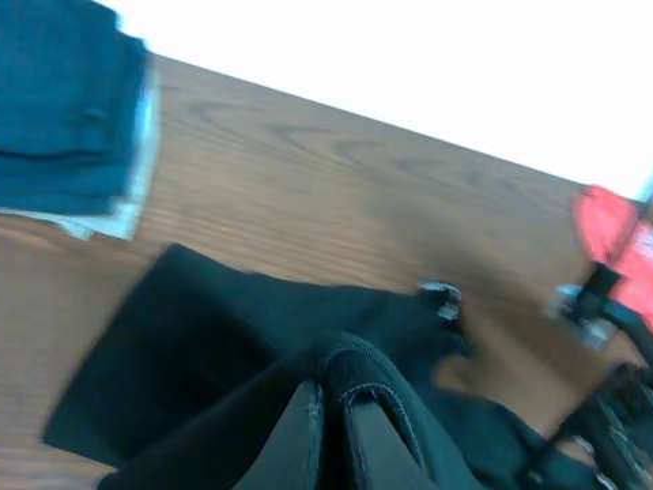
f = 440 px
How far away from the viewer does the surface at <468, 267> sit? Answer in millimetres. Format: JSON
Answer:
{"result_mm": 595}
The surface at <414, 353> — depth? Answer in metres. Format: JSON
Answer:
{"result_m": 0.449}
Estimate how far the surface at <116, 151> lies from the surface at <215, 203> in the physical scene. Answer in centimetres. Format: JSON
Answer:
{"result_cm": 11.5}
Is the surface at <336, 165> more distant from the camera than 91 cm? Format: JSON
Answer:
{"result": false}
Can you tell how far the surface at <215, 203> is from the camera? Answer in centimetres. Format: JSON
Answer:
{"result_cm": 48.7}
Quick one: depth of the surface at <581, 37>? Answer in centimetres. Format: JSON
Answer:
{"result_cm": 64.7}
